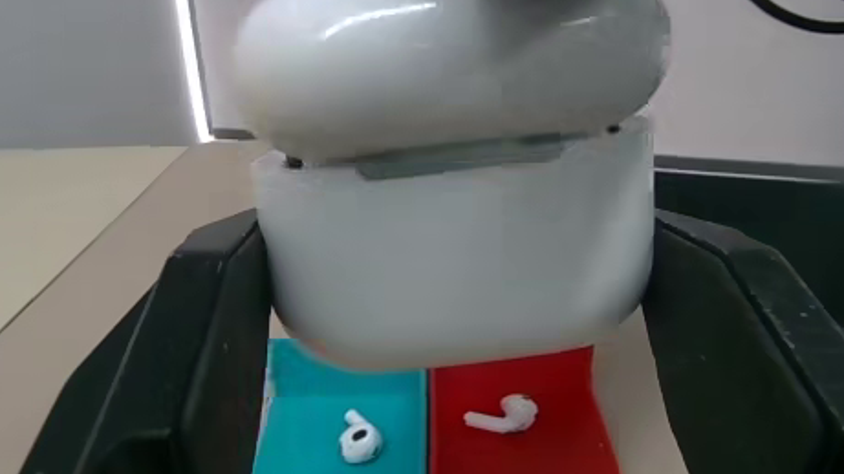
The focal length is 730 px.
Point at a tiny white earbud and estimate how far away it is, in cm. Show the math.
Location: (361, 443)
Edge pixels: (360, 414), (360, 462)
Apparent span = 462 - 414 = 48 px
Actual span ≈ 1.9 cm
Distance from the camera = focal length * actual span / apparent span = 730 * 1.9 / 48 = 28.9 cm
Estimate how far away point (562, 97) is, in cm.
7.7
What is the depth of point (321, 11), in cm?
7.6
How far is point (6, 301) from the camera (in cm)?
44.3
